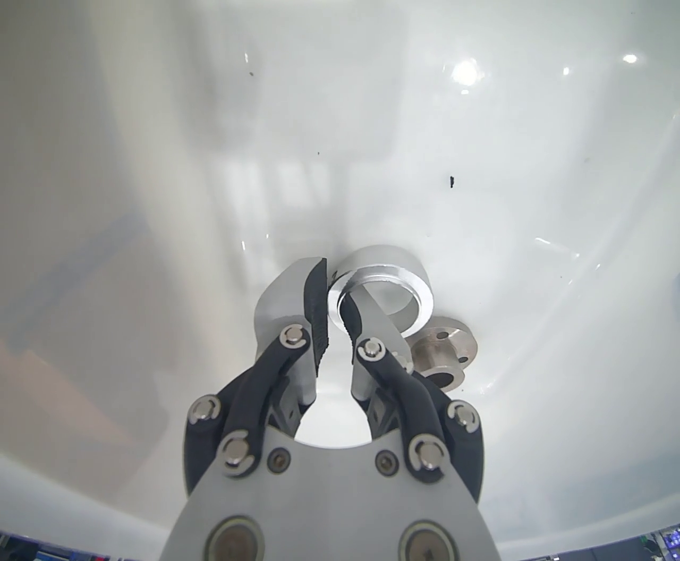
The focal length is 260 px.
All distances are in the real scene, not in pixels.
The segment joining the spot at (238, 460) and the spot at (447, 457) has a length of 5.2cm.
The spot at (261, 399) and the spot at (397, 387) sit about 4.0cm from each other.
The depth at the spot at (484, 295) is 14.7cm.
